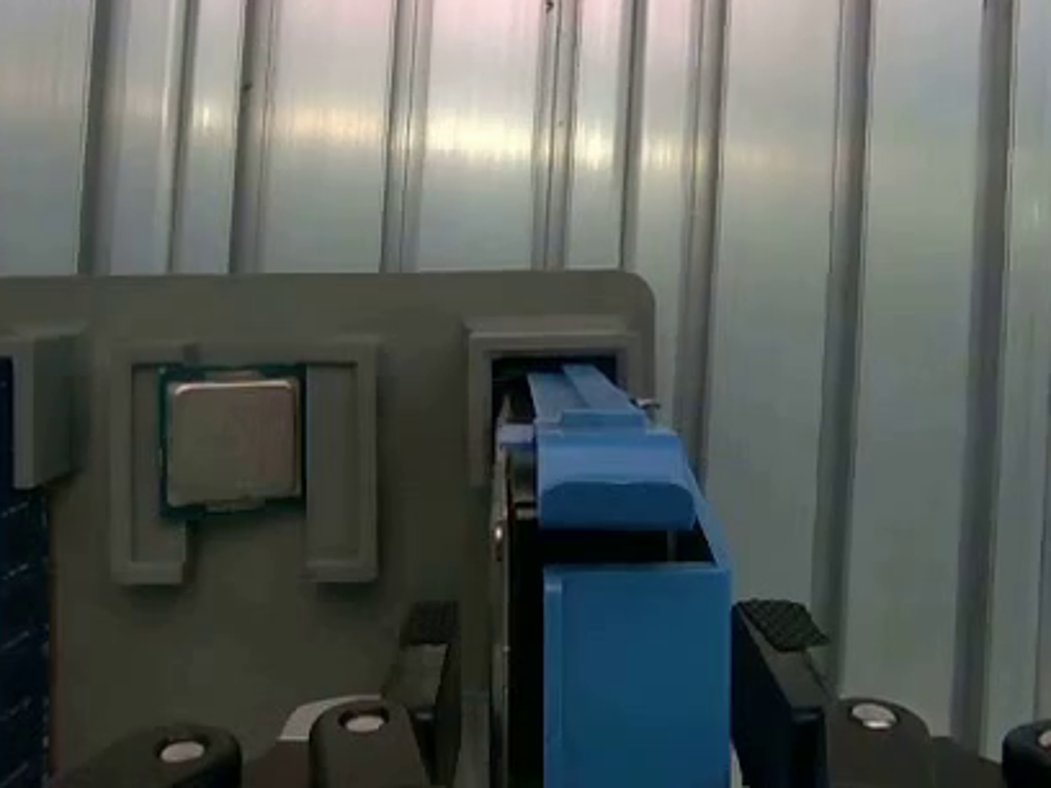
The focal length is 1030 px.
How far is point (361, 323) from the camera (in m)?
0.261
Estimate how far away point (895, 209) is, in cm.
27.7
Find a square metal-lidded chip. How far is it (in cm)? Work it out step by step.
Pixel: (230, 418)
Edge pixels: (163, 441), (300, 441)
Span in pixels = 300 - 163 = 137 px
Real span ≈ 3.2 cm
Depth = focal length * real span / span in pixels = 1030 * 3.2 / 137 = 24.1 cm
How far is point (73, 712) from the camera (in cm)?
25.5
